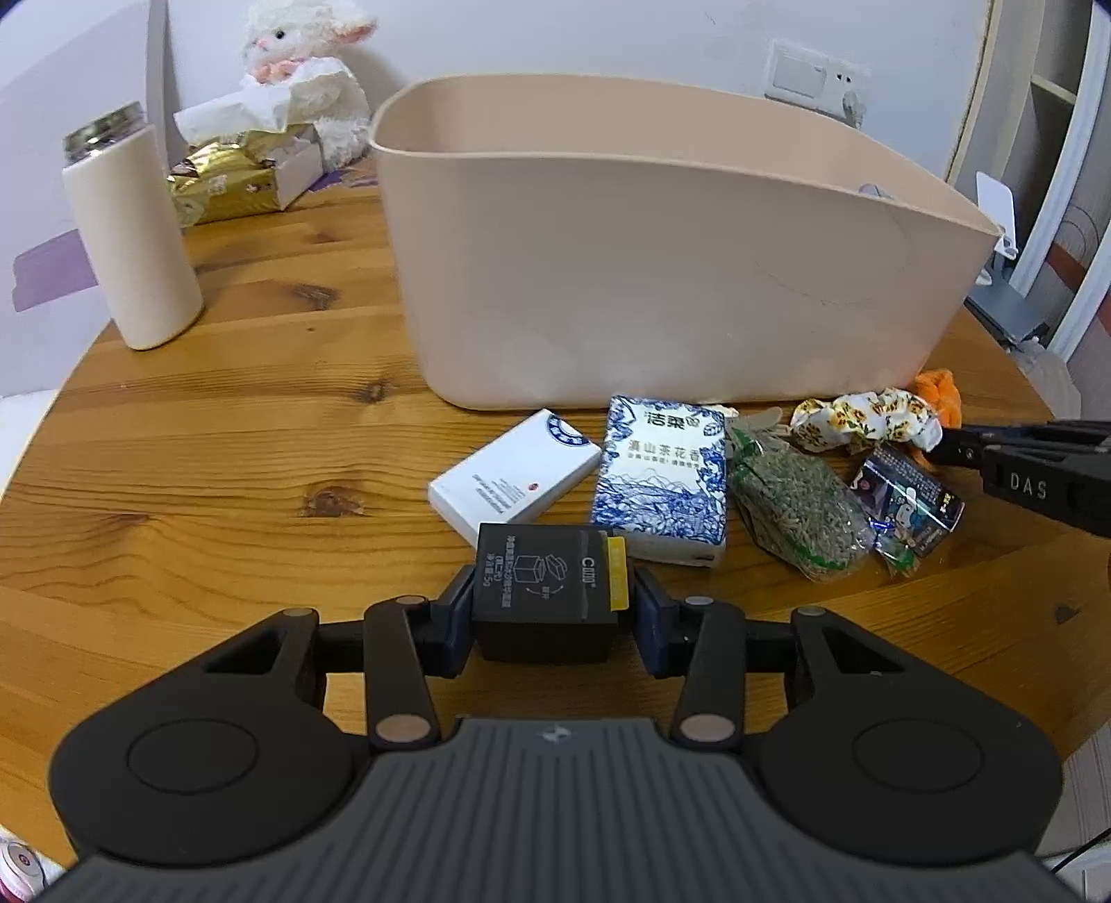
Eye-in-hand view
What is the direct line distance between the blue-patterned tissue pack @ (662, 480) and the dark foil sachet @ (908, 506)?

4.3 inches

Is the plush lamb nearer to the camera than the white box @ (513, 474), or the other way round?

The white box

What distance is the floral cloth from the camera at?

7.2 inches

Please report the distance between the lens and the gold packet.

13.8 inches

Not the pixel distance, the real one: how far is the white box @ (513, 474) from the large beige bin @ (626, 276)?

3.1 inches

What's the camera's distance to the wooden table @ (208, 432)?

8.2 inches

From this photo, how wide is the white box @ (513, 474)?

1.3 inches

